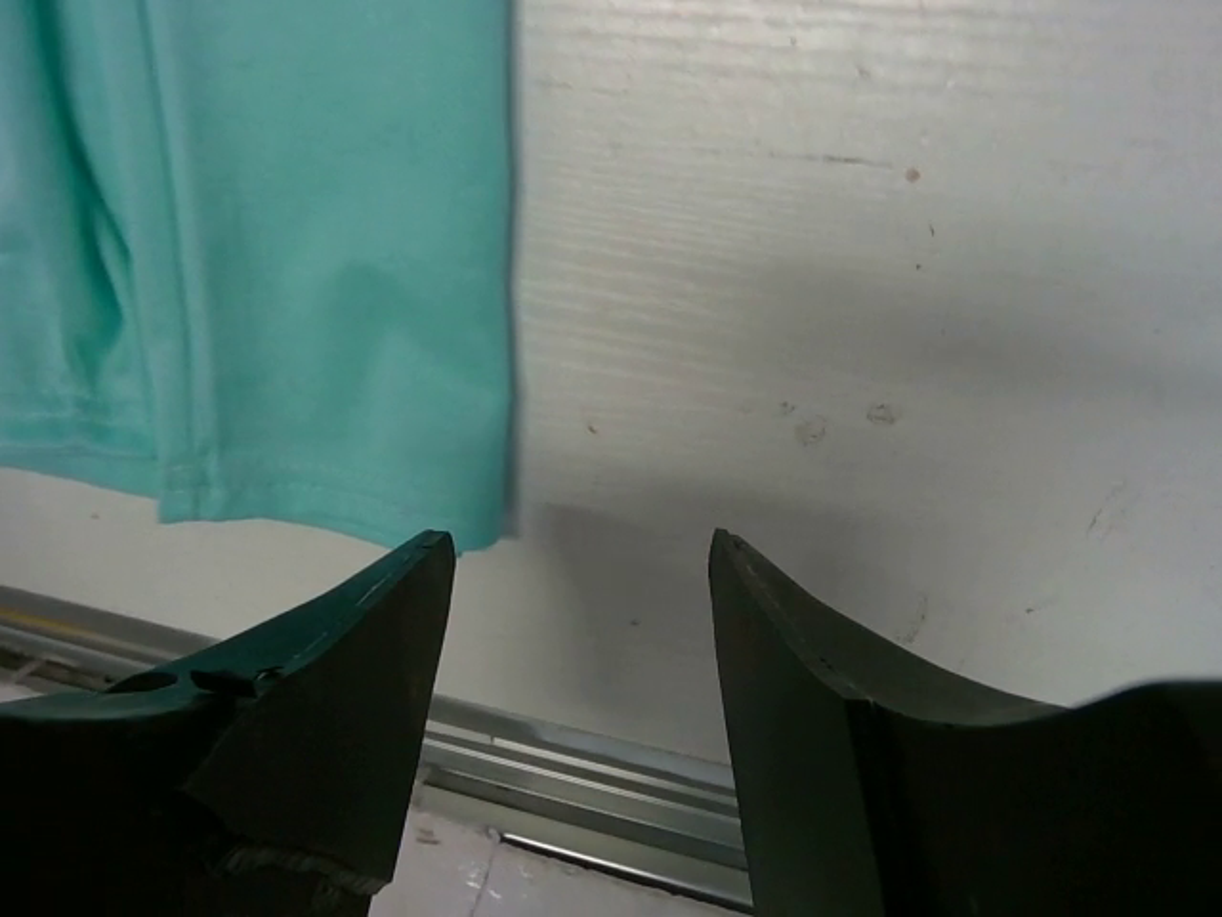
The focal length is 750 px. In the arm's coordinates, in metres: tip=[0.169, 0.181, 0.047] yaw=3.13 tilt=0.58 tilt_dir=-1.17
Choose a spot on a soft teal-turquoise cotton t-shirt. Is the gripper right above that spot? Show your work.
Soft teal-turquoise cotton t-shirt: pixel (256, 190)
Where the gripper would land: (621, 491)
Error right in the image: about -0.085 m
Error up in the image: about 0.068 m
Image right, in the arm's axes = (cos(yaw), sin(yaw)) = (cos(3.13), sin(3.13)) = (-1.000, 0.012)
Image up, in the arm's axes = (-sin(yaw), cos(yaw)) = (-0.012, -1.000)
Move = error right * image right + error up * image up = -0.085 * (-1.000, 0.012) + 0.068 * (-0.012, -1.000) = (0.084, -0.069) m
New position = tip + move = (0.169, 0.181) + (0.084, -0.069) = (0.253, 0.112) m
Distance to move = sqrt(0.084^2 + (-0.069)^2) = 0.109 m
Lined up (within 0.02 m)? 0.109 >= 0.02, so no
